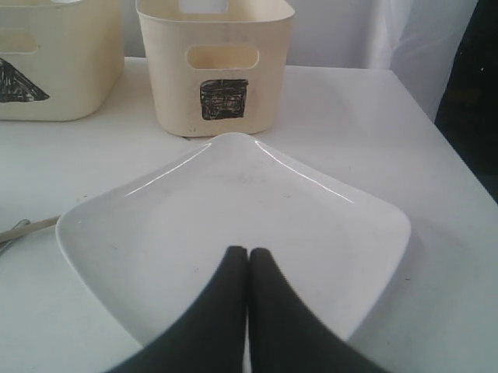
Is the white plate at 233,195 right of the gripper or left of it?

Left.

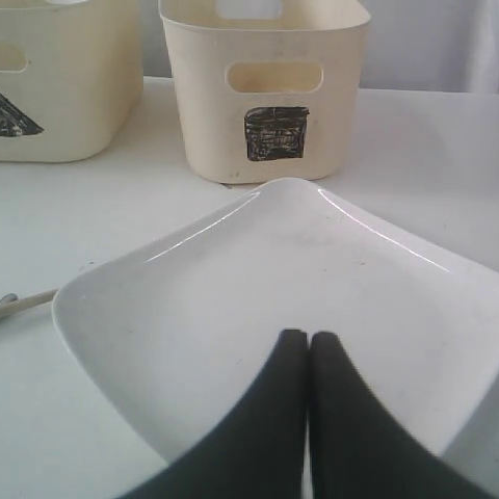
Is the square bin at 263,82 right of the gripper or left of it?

Left.

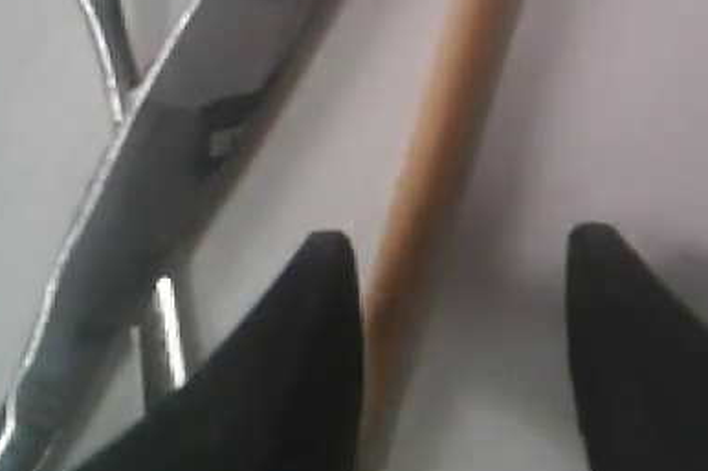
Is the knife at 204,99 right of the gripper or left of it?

Left.

